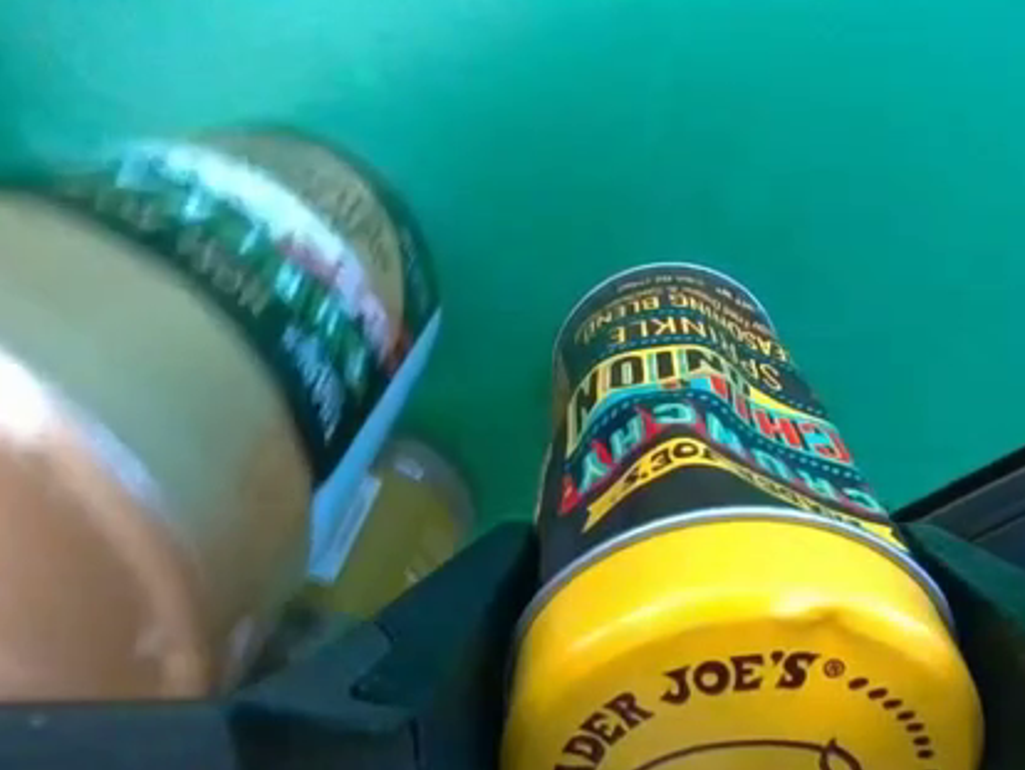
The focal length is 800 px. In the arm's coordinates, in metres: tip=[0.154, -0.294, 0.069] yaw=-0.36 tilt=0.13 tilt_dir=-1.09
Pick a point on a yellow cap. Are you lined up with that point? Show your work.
Yellow cap: pixel (741, 724)
Going straight down, the gripper lands at: (693, 560)
Offset right in the image ≈ -0.003 m
Offset up in the image ≈ 0.010 m (measured parallel to the ground, though from here the point appears below the landing spot)
Image right, in the arm's axes = (cos(yaw), sin(yaw)) = (cos(-0.36), sin(-0.36)) = (0.936, -0.352)
Image up, in the arm's axes = (-sin(yaw), cos(yaw)) = (0.352, 0.936)
Move = offset right * image right + offset up * image up = -0.003 * (0.936, -0.352) + 0.010 * (0.352, 0.936) = (0.001, 0.010) m
Target = tip + move = (0.154, -0.294) + (0.001, 0.010) = (0.155, -0.284) m
Length of the move = sqrt(0.001^2 + 0.010^2) = 0.010 m
Lined up (within 0.02 m)? 0.010 < 0.02, so yes
